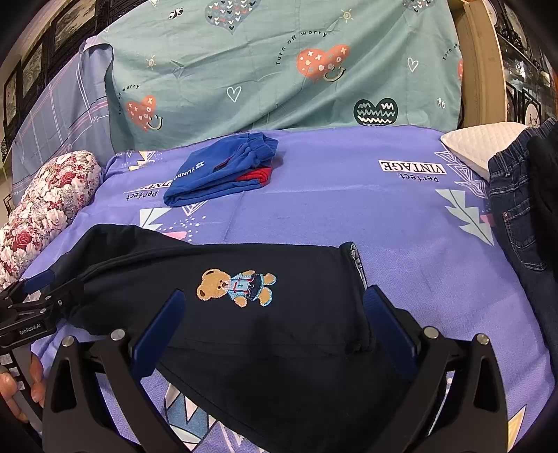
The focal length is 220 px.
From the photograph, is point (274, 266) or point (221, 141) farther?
point (221, 141)

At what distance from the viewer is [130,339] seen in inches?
2.43

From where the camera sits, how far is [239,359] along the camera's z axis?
0.494 feet

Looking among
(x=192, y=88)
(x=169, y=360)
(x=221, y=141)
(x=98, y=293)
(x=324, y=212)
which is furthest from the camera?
(x=192, y=88)

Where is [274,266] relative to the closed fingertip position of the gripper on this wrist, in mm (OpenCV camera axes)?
(-3, 5, 98)

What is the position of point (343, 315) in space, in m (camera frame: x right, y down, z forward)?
(0.056, 0.074, 0.164)

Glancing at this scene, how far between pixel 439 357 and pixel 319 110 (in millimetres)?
621

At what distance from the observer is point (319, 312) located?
173 mm

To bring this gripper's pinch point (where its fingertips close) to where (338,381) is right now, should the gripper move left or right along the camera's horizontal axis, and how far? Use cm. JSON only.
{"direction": "right", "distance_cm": 4.5}

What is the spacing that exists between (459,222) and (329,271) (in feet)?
0.828

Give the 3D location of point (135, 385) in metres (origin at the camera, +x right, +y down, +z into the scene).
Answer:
(-0.042, 0.047, 0.041)

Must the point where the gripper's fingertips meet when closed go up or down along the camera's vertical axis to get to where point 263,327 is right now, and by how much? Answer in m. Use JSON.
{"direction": "down", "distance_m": 0.049}

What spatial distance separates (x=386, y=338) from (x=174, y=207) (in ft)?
1.371

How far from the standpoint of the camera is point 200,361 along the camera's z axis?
0.150 meters

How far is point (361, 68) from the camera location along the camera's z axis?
1.486ft

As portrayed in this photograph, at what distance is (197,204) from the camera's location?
0.390 meters

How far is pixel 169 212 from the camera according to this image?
387mm

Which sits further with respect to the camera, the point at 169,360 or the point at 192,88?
the point at 192,88

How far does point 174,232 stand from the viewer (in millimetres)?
331

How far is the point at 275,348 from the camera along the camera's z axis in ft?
0.503

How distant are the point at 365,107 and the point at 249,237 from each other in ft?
1.792

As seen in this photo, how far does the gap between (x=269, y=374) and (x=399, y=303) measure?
0.449 ft

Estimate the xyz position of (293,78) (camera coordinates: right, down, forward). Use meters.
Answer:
(0.045, -0.406, 0.480)

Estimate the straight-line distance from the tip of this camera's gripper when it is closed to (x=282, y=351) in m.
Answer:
0.066

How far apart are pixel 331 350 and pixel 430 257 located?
17.1 centimetres

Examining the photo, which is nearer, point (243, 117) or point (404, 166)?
point (404, 166)

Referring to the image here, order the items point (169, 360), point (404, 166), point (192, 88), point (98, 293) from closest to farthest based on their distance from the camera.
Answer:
point (169, 360) < point (98, 293) < point (404, 166) < point (192, 88)
